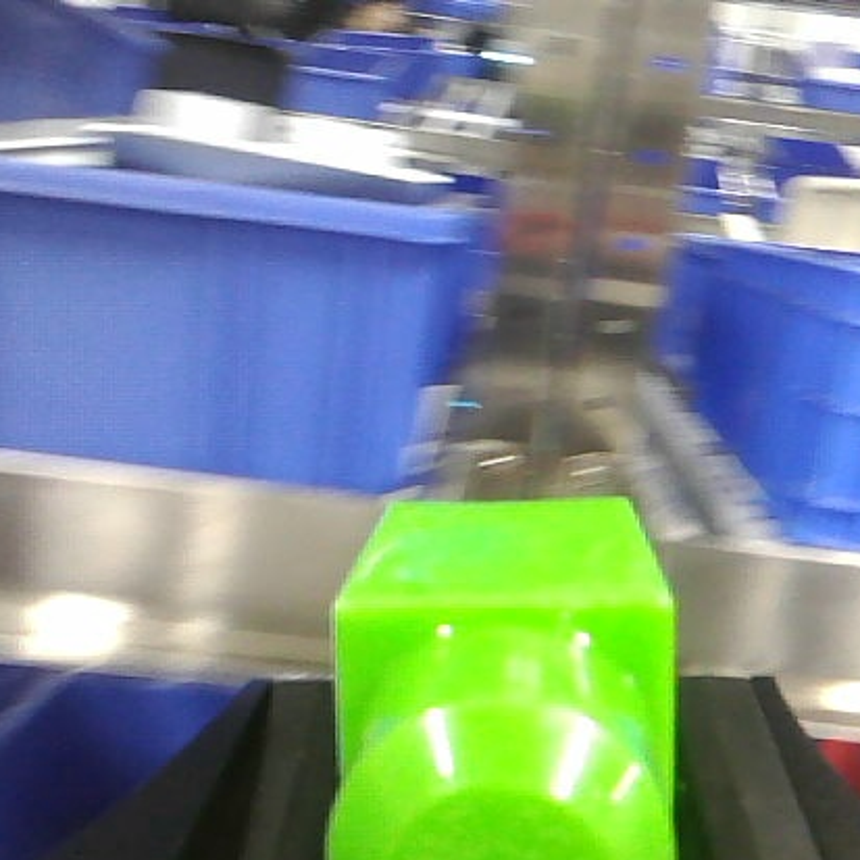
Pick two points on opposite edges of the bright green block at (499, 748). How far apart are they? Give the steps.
Physical span ≈ 3.1 cm
Opposite edges: (336, 748), (675, 748)
Span in pixels = 675 - 336 = 339 px
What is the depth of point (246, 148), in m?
0.633
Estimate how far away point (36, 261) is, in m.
0.510
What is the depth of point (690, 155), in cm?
58.7
